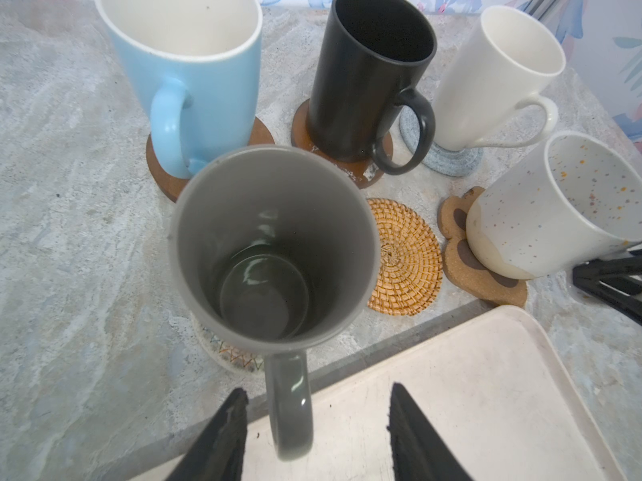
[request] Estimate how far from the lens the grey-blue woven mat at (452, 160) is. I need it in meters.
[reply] 0.315 meters
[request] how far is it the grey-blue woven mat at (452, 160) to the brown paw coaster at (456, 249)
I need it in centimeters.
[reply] 10.7 centimeters
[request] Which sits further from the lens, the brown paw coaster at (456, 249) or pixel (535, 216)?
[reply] the brown paw coaster at (456, 249)
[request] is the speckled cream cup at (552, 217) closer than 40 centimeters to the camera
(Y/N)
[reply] Y
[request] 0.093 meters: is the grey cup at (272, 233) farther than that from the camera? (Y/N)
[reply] Y
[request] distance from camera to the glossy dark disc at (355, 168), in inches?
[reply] 10.6 inches
